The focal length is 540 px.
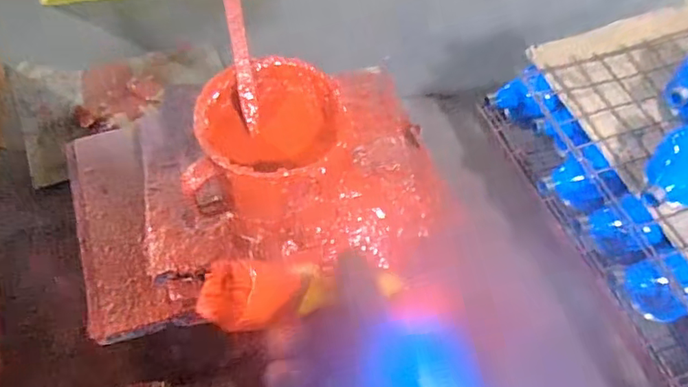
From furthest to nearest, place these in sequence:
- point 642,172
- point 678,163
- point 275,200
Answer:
point 642,172
point 678,163
point 275,200

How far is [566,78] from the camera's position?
765mm

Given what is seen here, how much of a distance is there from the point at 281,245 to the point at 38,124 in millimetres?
635

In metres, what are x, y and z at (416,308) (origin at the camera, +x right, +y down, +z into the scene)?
(0.069, 0.110, 0.513)

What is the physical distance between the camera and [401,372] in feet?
1.620

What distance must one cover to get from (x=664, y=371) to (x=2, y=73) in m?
1.112

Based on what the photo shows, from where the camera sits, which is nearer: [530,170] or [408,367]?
[408,367]

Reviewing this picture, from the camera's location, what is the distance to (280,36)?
3.960 ft

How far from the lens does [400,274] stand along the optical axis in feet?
1.656

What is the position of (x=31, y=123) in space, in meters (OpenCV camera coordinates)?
(-0.529, -0.118, 0.903)

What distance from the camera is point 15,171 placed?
2.910 feet

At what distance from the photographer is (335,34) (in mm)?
1250

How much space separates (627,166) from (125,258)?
2.007 ft

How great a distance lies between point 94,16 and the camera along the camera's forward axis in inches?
44.26

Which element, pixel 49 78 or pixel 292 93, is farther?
pixel 49 78

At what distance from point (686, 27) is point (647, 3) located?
432 mm

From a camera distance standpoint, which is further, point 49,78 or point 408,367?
point 49,78

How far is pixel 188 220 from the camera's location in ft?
1.698

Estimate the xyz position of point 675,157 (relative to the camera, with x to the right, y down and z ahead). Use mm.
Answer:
(381, -40, 628)

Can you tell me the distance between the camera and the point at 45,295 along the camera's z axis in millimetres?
890

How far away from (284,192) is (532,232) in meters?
0.522

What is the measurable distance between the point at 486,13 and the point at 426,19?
118mm

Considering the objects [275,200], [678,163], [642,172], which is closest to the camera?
[275,200]
